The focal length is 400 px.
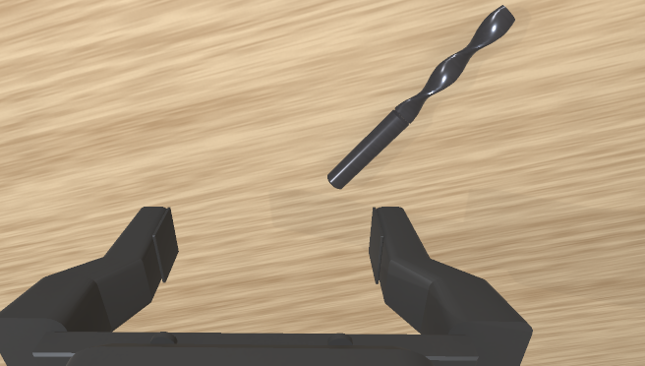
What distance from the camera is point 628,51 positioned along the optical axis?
0.421 feet

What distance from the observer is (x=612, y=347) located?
8.11 inches

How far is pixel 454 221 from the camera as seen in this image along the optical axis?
16.1 centimetres

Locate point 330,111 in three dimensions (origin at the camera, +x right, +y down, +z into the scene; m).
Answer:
(0.003, -0.024, 0.134)

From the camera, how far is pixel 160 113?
5.20 inches

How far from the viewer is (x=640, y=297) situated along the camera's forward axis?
188 mm

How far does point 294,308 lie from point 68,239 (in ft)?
0.334

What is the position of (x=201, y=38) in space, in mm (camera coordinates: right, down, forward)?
(-38, -44, 120)

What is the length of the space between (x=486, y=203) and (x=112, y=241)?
0.493ft

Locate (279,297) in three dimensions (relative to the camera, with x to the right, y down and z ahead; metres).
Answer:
(-0.020, 0.052, 0.181)

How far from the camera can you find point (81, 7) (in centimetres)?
11.3

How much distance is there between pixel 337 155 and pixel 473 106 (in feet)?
0.157

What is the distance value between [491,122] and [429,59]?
32mm

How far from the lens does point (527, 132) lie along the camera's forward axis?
14.2 centimetres

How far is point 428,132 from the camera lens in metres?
0.140

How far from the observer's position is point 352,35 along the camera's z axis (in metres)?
0.122
